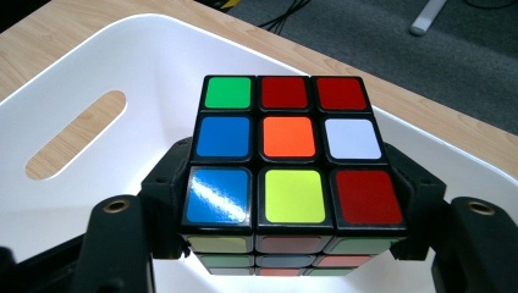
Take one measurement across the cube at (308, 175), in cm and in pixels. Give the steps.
Real size ≈ 6.1 cm
Edge pixels: (188, 175), (391, 175)
Size in pixels = 391 - 188 = 203 px
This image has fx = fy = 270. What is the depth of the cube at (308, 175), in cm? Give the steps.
Depth = focal length · real size / size in pixels = 270 · 6.1 / 203 = 8.1 cm
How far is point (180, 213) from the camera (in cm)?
7.5
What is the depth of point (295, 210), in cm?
7.3
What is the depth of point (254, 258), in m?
0.090
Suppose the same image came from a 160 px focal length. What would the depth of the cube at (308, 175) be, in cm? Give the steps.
Depth = focal length · real size / size in pixels = 160 · 6.1 / 203 = 4.8 cm
